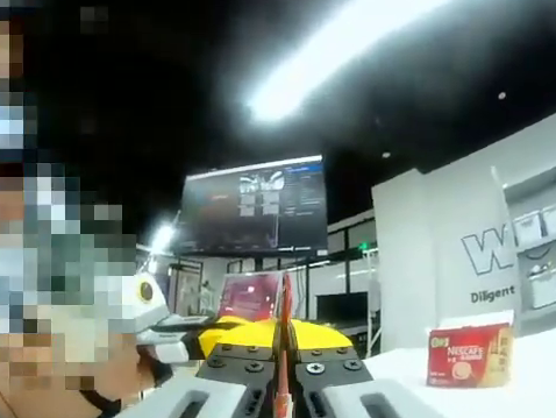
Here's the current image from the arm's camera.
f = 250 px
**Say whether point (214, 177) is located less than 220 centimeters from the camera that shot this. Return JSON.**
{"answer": true}

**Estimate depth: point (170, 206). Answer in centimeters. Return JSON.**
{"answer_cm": 399.7}

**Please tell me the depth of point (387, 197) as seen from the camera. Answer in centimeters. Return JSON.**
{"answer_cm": 298.5}

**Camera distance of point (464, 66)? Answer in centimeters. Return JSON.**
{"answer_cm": 145.1}

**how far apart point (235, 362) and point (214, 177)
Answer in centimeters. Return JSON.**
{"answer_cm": 95.9}

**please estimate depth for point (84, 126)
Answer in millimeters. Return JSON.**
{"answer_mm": 2233}

